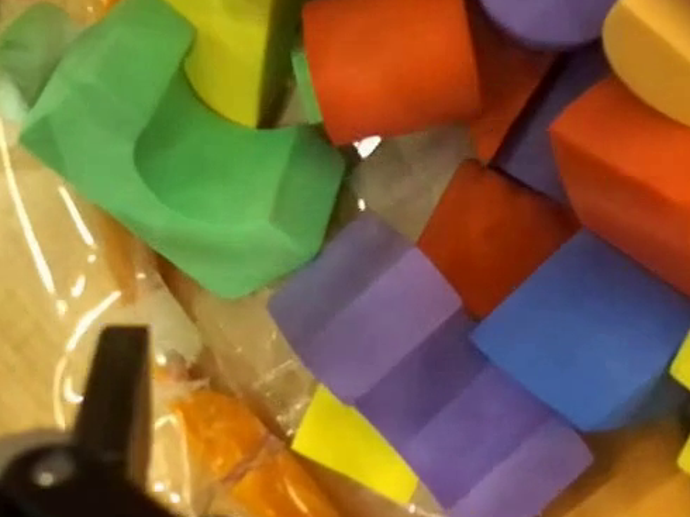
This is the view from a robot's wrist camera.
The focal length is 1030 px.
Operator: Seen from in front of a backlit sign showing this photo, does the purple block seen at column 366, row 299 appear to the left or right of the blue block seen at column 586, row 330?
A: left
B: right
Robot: A: left
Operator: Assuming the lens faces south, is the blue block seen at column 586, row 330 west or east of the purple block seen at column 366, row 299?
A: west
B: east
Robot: A: west
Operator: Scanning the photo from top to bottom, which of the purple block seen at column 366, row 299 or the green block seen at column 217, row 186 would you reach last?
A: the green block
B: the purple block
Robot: B: the purple block
